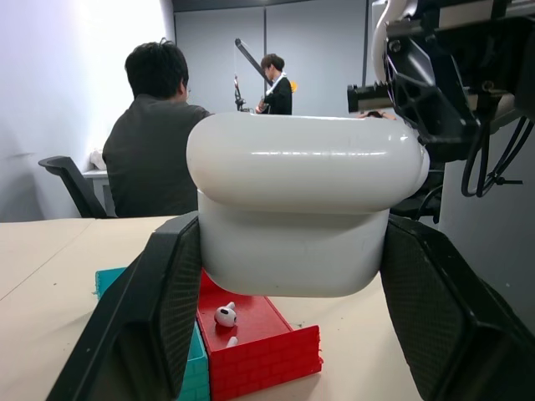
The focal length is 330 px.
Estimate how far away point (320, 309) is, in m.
0.326
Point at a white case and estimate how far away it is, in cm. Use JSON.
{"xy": [306, 209], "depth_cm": 7.8}
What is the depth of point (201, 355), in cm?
20.5
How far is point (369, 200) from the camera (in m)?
0.075
